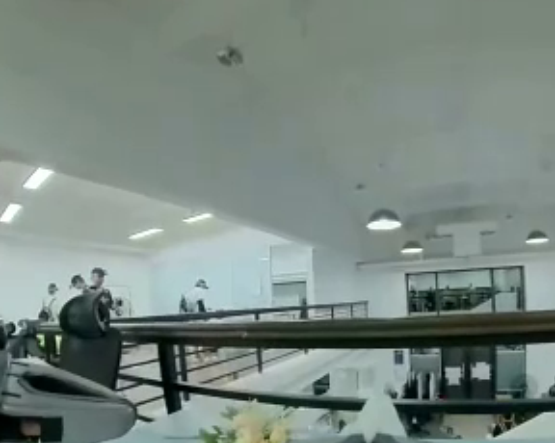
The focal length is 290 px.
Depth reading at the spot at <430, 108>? 3.22 metres.
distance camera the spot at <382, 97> It's 3.21 metres away.
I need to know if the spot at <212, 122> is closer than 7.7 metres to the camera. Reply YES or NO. YES.
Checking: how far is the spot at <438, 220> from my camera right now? I'd say 5.60 metres.
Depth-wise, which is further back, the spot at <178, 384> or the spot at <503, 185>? the spot at <503, 185>
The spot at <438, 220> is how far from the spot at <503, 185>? 1.62 metres or so.
